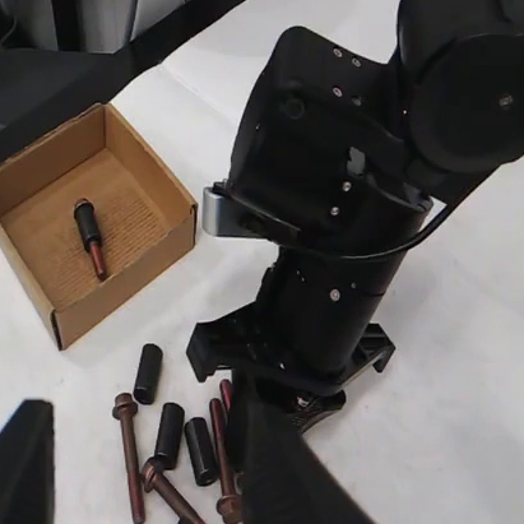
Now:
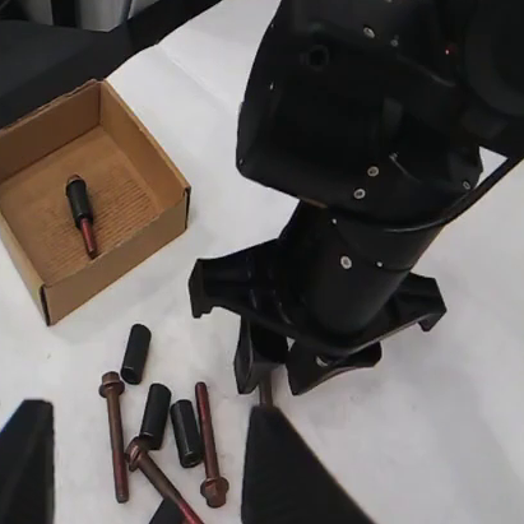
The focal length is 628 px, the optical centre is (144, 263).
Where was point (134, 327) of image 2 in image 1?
[145, 346]
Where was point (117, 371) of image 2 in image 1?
[130, 392]
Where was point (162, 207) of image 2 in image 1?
[169, 225]
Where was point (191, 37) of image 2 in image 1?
[194, 55]
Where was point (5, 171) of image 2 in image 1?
[14, 199]
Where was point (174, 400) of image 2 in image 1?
[187, 419]
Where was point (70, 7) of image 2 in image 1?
[73, 34]
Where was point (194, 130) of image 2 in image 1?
[197, 149]
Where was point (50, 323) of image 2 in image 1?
[62, 347]
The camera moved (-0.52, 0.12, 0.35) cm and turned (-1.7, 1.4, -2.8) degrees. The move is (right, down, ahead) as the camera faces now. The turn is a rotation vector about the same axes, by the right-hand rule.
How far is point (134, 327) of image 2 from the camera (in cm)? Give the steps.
In image 1: (145, 346)
Lens distortion: small
Without the rotation = (145, 346) rotated by (1.7, -1.4, 2.8) degrees = (126, 327)
Shift in x = 126 - 134 = -8 px, too small to triangulate
Depth ≈ 43.4 cm
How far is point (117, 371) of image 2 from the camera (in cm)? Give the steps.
In image 1: (130, 392)
Lens distortion: small
Without the rotation = (130, 392) rotated by (1.7, -1.4, 2.8) degrees = (109, 372)
Shift in x = 109 - 117 = -8 px, too small to triangulate
Depth ≈ 42.2 cm
